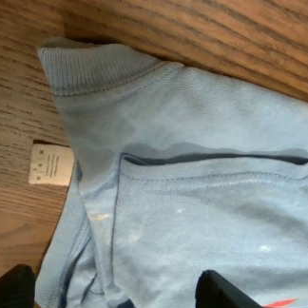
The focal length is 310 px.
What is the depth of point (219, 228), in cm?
18.7
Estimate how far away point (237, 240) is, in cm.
19.3
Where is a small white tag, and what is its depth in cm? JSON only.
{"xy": [51, 164], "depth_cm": 16.8}
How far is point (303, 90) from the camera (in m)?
0.149
